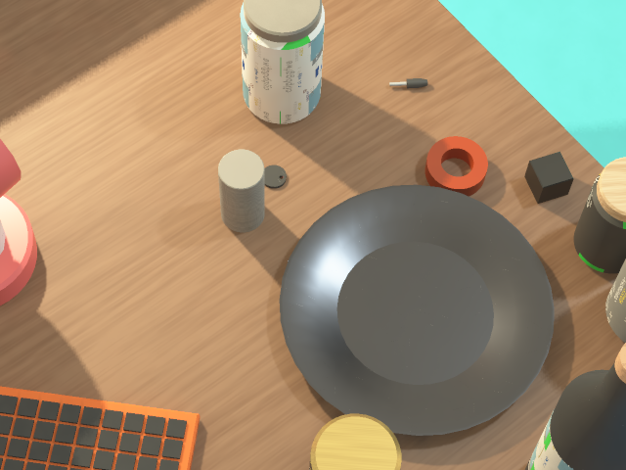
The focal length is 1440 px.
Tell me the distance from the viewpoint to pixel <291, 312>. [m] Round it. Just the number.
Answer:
1.3
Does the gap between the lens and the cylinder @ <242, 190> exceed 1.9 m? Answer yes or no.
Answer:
No
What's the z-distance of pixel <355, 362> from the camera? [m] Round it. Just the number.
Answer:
1.3
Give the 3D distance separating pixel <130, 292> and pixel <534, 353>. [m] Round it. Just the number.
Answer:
0.4
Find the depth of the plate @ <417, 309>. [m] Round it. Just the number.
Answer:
1.3
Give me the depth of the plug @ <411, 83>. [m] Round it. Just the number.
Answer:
1.5
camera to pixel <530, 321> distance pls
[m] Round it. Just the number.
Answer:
1.3
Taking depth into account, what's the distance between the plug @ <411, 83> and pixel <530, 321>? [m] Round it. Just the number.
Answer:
0.3
